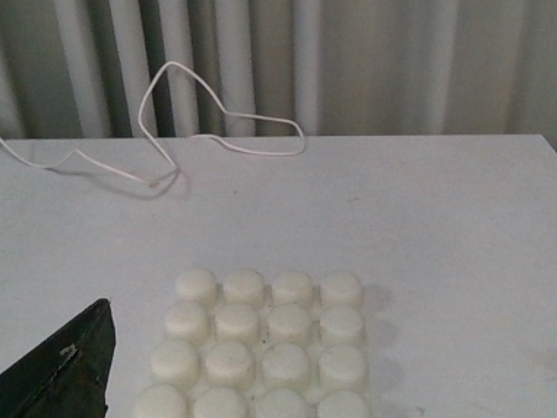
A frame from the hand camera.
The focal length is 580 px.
- pixel (556, 231) distance to camera (metres): 0.453
- depth reading for pixel (294, 281) (metres): 0.385
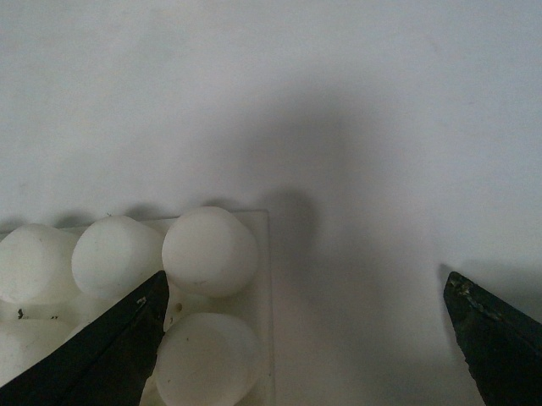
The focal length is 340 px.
- pixel (104, 372) distance to camera (metres): 0.069
- depth reading for pixel (201, 110) (metres): 0.133
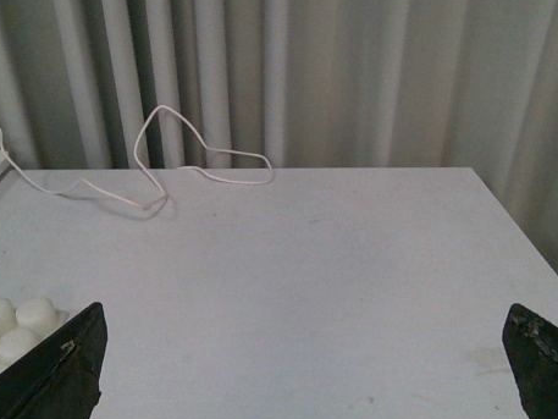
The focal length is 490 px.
- pixel (546, 216) distance to camera (metres): 0.703
- depth reading for pixel (471, 374) (metres): 0.336
